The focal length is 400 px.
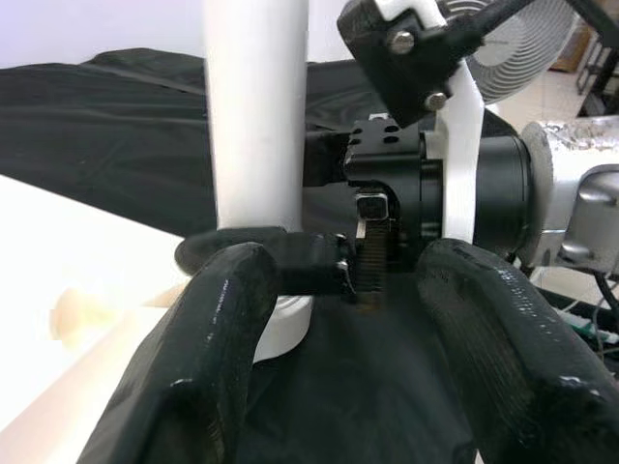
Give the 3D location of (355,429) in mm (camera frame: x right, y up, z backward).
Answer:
(20, -91, -181)

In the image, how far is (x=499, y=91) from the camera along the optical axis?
1.851 feet

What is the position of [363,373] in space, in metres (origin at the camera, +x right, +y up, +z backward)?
(0.027, -0.074, -0.205)

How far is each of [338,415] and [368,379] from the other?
1.00 inches

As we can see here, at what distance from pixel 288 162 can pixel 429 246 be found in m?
0.077

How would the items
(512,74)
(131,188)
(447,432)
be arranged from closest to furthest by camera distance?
(447,432) < (131,188) < (512,74)

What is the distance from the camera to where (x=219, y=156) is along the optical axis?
0.156m

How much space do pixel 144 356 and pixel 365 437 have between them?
148 millimetres

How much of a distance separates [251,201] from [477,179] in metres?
0.084

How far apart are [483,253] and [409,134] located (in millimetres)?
78

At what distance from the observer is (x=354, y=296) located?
13.8 centimetres

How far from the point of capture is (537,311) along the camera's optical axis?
0.206 feet

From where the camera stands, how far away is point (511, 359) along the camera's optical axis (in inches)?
2.34

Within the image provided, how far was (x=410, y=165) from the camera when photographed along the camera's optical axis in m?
0.136

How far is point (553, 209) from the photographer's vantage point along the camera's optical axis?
0.424 feet

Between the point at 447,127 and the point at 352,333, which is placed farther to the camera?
the point at 352,333

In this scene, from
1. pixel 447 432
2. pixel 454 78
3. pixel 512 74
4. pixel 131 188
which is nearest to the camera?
pixel 454 78

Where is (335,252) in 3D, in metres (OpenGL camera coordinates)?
(0.008, -0.007, -0.133)

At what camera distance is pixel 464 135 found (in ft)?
0.411

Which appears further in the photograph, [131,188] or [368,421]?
[131,188]

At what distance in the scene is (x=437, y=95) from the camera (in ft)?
0.386

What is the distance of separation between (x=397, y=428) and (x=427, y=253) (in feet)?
0.401

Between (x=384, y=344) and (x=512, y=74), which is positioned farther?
(x=512, y=74)
